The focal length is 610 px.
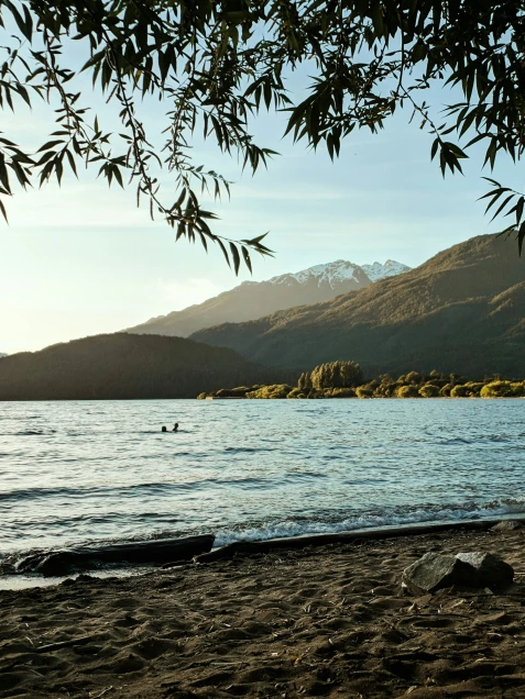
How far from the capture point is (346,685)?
5.04 m

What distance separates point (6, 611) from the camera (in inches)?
327

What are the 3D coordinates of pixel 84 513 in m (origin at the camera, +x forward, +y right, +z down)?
(17.44, -5.11, 4.72)

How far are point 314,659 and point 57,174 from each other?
4793mm

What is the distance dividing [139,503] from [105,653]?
12975 mm

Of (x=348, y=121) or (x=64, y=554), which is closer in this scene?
(x=348, y=121)

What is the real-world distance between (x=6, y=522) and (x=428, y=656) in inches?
538

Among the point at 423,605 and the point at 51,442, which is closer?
the point at 423,605

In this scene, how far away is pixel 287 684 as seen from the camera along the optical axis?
16.9 feet

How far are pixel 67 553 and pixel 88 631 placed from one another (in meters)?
5.05

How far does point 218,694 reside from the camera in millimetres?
4958

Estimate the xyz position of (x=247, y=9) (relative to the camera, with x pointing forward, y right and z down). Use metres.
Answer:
(4.29, -0.11, -2.33)

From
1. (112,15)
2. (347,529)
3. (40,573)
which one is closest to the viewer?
(112,15)

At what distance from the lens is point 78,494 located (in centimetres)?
2089

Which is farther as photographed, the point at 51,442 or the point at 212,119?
the point at 51,442

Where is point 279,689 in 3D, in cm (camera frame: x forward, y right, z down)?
(503, 14, 284)

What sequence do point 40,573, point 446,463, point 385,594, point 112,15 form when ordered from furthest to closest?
point 446,463, point 40,573, point 385,594, point 112,15

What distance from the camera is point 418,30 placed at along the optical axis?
4220mm

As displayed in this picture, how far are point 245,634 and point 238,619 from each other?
2.23ft

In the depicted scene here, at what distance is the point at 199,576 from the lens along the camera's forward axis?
10.7 meters

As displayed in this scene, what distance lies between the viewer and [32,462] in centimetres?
3102

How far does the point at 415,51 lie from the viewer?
15.3ft

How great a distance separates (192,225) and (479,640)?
16.8 ft
